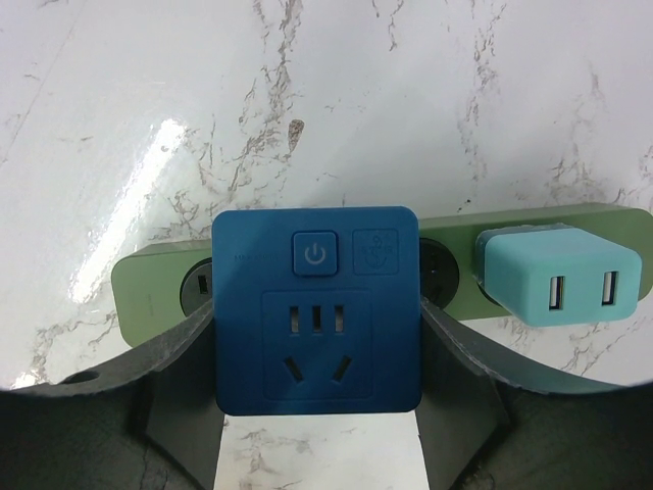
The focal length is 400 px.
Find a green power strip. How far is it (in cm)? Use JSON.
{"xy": [148, 278], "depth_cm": 17.7}
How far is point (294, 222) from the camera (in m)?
0.116
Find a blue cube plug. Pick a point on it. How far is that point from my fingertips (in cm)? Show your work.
Where the fingertips would meet: pixel (319, 301), depth ~ 14.9 cm
Blue cube plug: pixel (316, 286), depth ~ 11.6 cm
Forward = object depth - fingertip depth = 11.6 - 14.9 = -3.3 cm
Right of the fingertips ~ 0.0 cm
Down from the fingertips ~ -0.9 cm
Straight-line distance = sqrt(forward**2 + right**2 + down**2) = sqrt((-3.3)**2 + 0.0**2 + (-0.9)**2) = 3.4 cm
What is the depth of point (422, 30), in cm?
18.9
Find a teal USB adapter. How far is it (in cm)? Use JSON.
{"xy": [558, 275], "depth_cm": 13.2}
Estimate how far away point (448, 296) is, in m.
0.181
